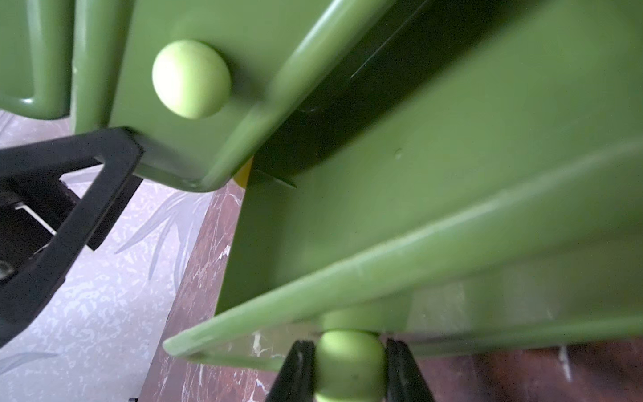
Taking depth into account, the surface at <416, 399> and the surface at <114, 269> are 65.2 cm apart.
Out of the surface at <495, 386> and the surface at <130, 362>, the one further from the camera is the surface at <130, 362>.
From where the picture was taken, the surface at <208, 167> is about 16.5 cm away.
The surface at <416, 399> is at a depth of 7.0 cm.
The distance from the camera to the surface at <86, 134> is 13.6 cm.
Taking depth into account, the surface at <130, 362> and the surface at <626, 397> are 69.3 cm apart.
